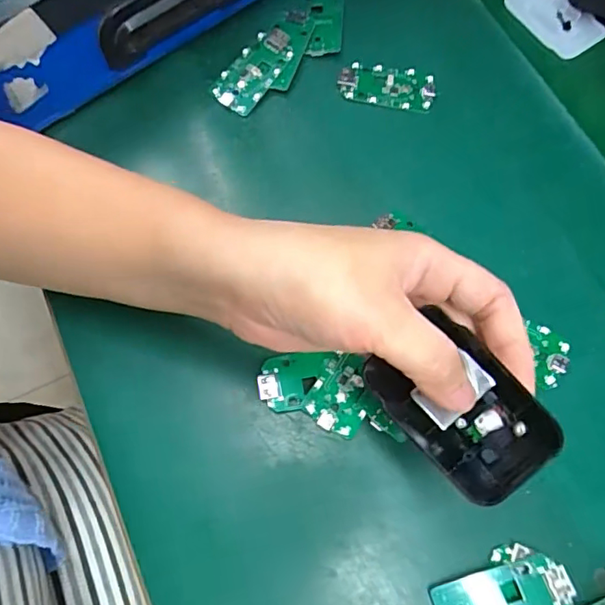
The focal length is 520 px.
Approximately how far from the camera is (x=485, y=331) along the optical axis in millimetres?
213

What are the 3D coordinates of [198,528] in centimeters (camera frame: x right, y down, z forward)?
(-5.3, 11.5, 26.2)

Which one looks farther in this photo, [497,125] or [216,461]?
[497,125]

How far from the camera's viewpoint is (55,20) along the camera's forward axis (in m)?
0.285

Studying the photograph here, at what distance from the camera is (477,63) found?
353 mm

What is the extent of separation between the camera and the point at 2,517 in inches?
8.37

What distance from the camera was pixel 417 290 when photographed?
20.5 centimetres

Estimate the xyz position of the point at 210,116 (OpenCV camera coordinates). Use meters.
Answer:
(-0.061, -0.123, 0.347)

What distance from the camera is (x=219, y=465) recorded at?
0.888ft

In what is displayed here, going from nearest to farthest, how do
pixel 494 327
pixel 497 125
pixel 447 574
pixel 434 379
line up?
pixel 434 379, pixel 494 327, pixel 447 574, pixel 497 125

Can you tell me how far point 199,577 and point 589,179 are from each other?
31.1 centimetres

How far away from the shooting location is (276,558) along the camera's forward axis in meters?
0.257

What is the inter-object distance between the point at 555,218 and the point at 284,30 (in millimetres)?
219

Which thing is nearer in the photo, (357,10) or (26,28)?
(26,28)

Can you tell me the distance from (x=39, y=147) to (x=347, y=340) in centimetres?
17.6

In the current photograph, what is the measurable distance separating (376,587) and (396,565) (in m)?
0.014

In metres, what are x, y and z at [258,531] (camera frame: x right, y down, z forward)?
(-0.022, 0.117, 0.261)

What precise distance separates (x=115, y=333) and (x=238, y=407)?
0.087 meters

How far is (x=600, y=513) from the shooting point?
0.862 feet

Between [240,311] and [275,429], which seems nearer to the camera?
[240,311]

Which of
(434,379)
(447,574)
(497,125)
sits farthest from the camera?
(497,125)

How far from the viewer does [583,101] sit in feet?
4.067

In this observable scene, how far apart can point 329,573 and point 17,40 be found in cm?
31.9
